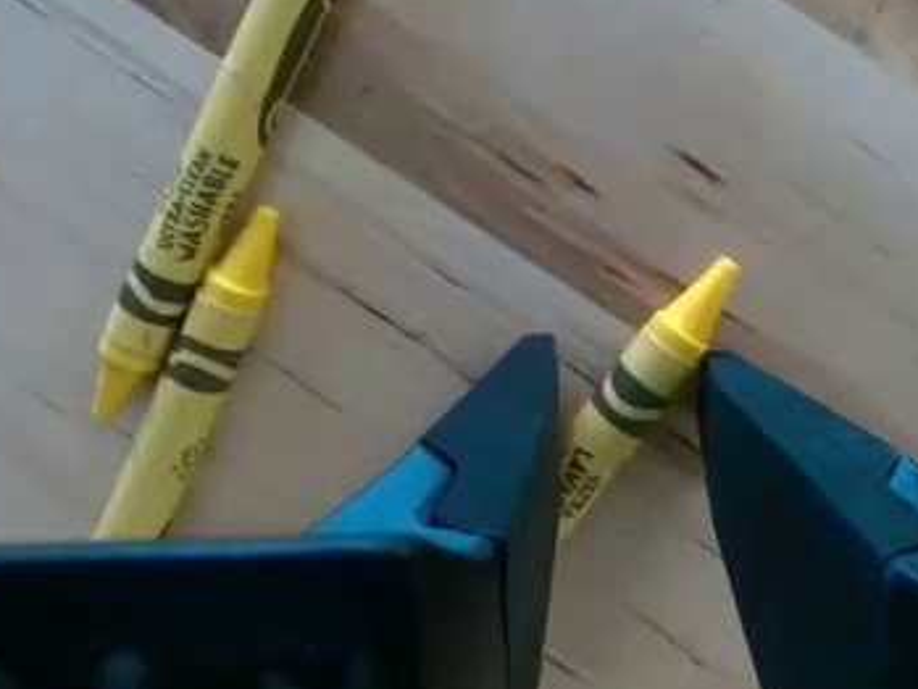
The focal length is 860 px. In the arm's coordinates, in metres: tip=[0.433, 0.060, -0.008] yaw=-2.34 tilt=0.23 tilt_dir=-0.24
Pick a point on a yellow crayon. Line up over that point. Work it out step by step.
Yellow crayon: pixel (637, 385)
Where the gripper would land: (650, 379)
Gap right in the picture ≈ -0.001 m
Gap up in the picture ≈ 0.000 m
Picture right, in the arm's axes = (cos(yaw), sin(yaw)) = (cos(-2.34), sin(-2.34)) = (-0.696, -0.718)
Picture up, in the arm's axes = (-sin(yaw), cos(yaw)) = (0.718, -0.696)
Move = gap right × picture right + gap up × picture up = -0.001 × (-0.696, -0.718) + 0.000 × (0.718, -0.696) = (0.001, 0.001) m
Goal = tip + move = (0.433, 0.060) + (0.001, 0.001) = (0.434, 0.061) m
Length of the move = √(0.001² + 0.001²) = 0.001 m
Already lined up (within 0.02 m)? 0.001 < 0.02, so yes
